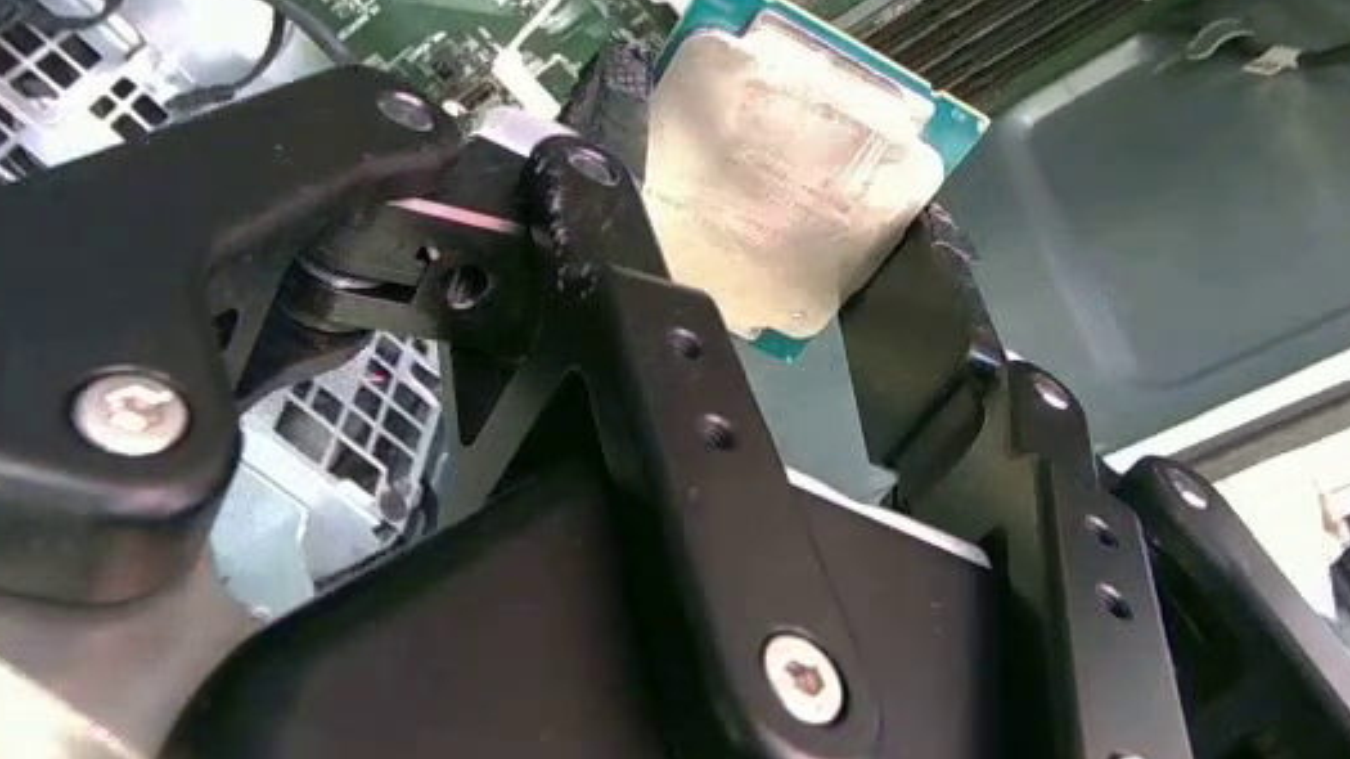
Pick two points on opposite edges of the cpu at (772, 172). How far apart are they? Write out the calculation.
True size ~ 4.1 cm
Opposite edges: (651, 102), (893, 243)
Size in the image = sqrt((893 - 651)**2 + (243 - 102)**2) = 280 px
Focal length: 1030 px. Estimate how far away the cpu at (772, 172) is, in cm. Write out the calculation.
Depth = focal length * true size / size in the image = 1030 * 4.1 / 280 = 15.1 cm
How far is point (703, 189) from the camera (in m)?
0.145
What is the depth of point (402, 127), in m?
0.101
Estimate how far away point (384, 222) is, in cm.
9.9
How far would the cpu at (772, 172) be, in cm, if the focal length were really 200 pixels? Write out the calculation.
Depth = focal length * true size / size in the image = 200 * 4.1 / 280 = 2.9 cm
